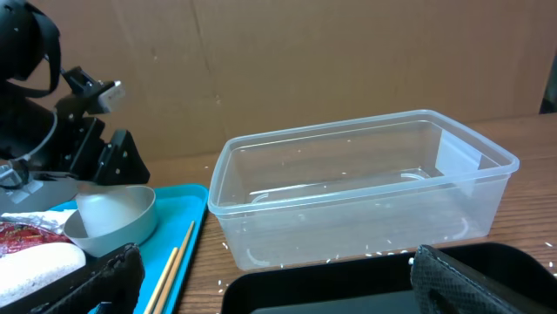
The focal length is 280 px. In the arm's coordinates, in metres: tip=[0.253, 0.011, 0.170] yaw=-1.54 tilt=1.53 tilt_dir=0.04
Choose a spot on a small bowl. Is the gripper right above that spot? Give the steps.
Small bowl: at (134, 232)
Where the gripper would land: below the image
Offset right in the image ≈ -0.215 m
Offset up in the image ≈ 0.216 m
Image right, in the arm's axes = (cos(yaw), sin(yaw)) = (cos(-1.54), sin(-1.54)) = (0.031, -1.000)
Image up, in the arm's axes = (-sin(yaw), cos(yaw)) = (1.000, 0.031)
Move = offset right × image right + offset up × image up = -0.215 × (0.031, -1.000) + 0.216 × (1.000, 0.031) = (0.209, 0.222) m
Target = tip + move = (0.253, 0.011) + (0.209, 0.222) = (0.462, 0.233) m
Distance to move = √(0.209² + 0.222²) = 0.305 m
Lined up (within 0.02 m)? 0.305 ≥ 0.02, so no
